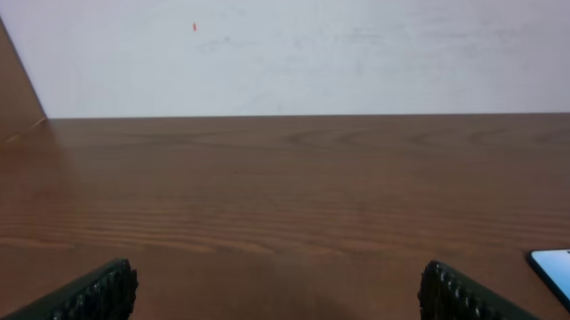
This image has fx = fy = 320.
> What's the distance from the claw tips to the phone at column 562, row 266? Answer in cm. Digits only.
32
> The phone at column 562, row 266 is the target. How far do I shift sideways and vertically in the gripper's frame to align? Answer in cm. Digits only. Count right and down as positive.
[25, 13]
